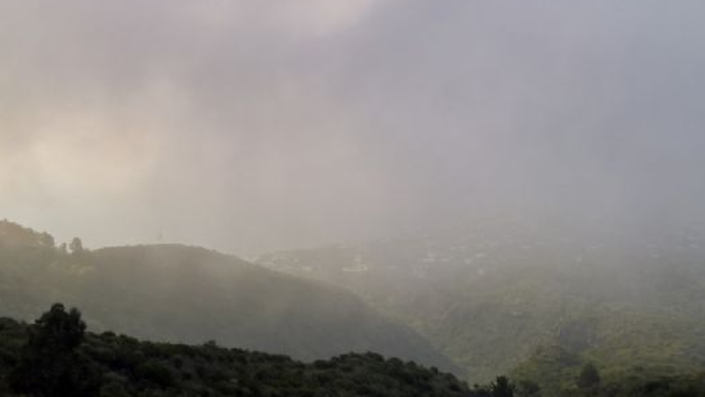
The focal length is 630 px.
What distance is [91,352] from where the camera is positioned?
124 feet

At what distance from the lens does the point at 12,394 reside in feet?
85.5

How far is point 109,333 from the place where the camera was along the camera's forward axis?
48.7 metres

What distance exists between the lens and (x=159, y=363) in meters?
39.3

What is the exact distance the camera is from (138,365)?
125 ft

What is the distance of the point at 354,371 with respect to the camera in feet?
193

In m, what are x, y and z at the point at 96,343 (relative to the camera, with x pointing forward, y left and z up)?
(41.17, 16.24, -9.39)

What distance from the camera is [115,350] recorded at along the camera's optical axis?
39761 millimetres

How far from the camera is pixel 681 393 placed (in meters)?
38.8

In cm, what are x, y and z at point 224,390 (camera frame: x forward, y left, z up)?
(3998, 795, -1221)

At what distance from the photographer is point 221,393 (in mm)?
38979
